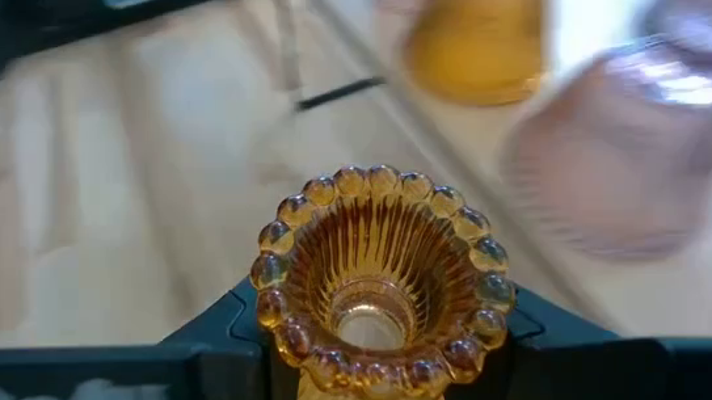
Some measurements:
closer one? the surface at (140, 311) / the surface at (479, 175) Between the surface at (140, 311) and the surface at (479, 175), the one closer to the camera is the surface at (479, 175).
Would you say the surface at (424, 60) is behind the surface at (251, 142), depth-wise, from the camera's view? Answer yes or no. no
Can you tell how far the surface at (442, 228) is from the camera? Give it in centimeters. The surface at (442, 228) has a depth from the camera of 7.6 centimeters.
